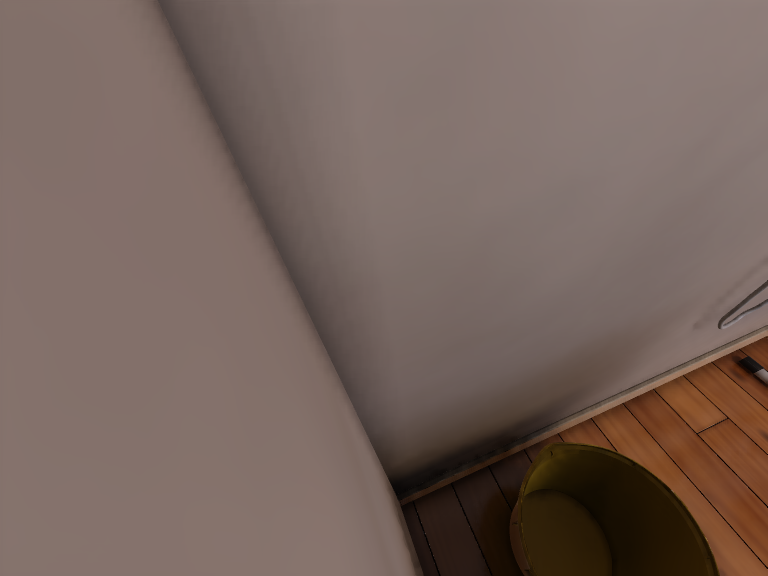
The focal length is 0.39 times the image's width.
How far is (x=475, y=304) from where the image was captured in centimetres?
23.6

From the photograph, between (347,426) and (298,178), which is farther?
(347,426)

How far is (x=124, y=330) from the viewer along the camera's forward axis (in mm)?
25

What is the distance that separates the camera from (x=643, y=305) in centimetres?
37.7

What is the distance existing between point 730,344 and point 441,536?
2.945 ft

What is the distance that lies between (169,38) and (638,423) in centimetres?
113.0

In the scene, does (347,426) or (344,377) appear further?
(344,377)

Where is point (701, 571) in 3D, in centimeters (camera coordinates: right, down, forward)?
(48.5, 43.3, 49.2)

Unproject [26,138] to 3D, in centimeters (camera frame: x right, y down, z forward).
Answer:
(-2.5, -1.0, 2.2)

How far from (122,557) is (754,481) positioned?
3.981 ft

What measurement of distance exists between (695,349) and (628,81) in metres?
0.892

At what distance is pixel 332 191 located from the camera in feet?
0.427

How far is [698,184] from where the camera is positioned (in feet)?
0.744

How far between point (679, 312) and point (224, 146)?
596 mm

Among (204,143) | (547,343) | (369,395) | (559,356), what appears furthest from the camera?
(559,356)

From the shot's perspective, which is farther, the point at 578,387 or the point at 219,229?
the point at 578,387

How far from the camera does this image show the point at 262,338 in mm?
65

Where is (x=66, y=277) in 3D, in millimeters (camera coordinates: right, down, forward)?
(-21, -1, 22)

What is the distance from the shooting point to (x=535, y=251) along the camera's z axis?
21.4cm

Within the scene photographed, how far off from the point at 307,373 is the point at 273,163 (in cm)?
7.4

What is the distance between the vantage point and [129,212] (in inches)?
1.27

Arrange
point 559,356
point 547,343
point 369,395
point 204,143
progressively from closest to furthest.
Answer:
1. point 204,143
2. point 369,395
3. point 547,343
4. point 559,356

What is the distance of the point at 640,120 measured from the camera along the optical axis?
16.3 centimetres
